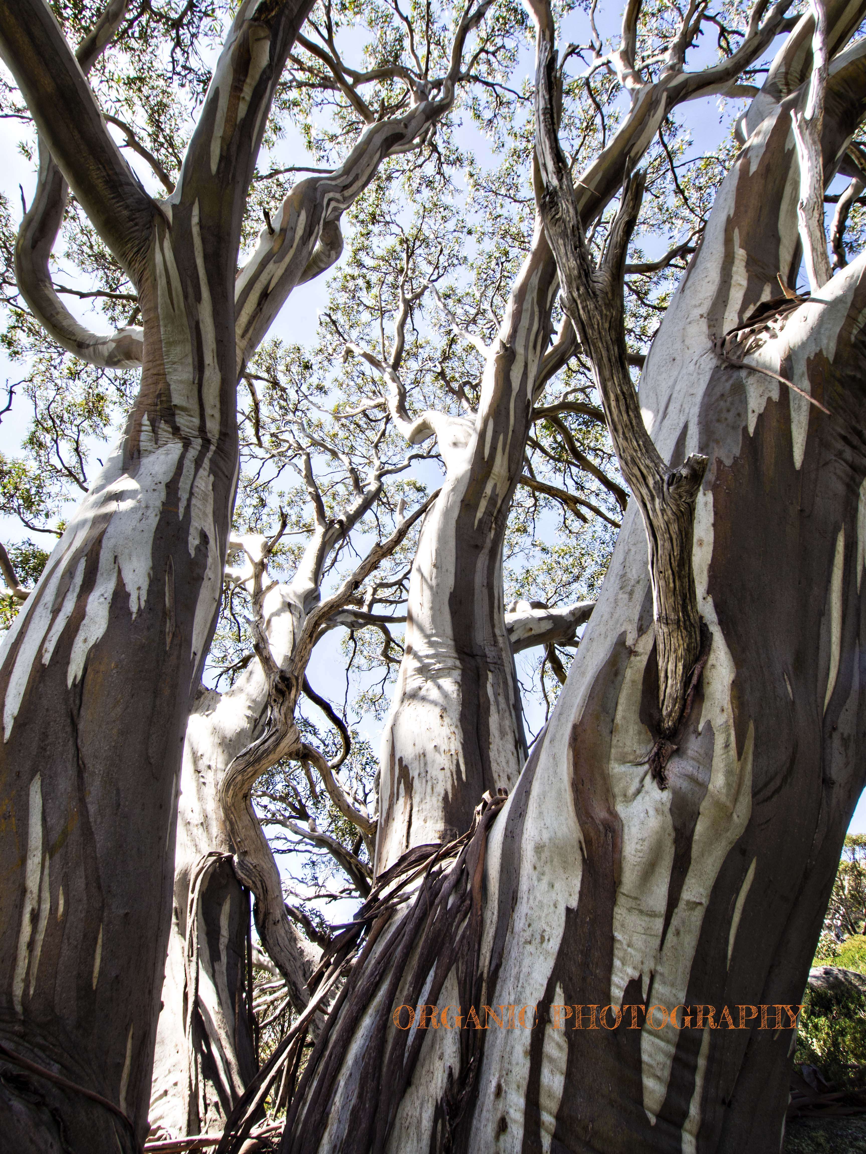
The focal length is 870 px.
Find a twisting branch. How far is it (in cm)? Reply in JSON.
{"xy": [282, 719], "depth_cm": 341.6}
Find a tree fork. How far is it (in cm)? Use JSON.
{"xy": [623, 404], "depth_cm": 147.8}
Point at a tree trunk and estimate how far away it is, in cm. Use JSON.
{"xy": [463, 599], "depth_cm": 335.4}
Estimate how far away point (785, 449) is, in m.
1.88
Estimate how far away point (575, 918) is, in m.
1.64
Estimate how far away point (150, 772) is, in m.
1.93
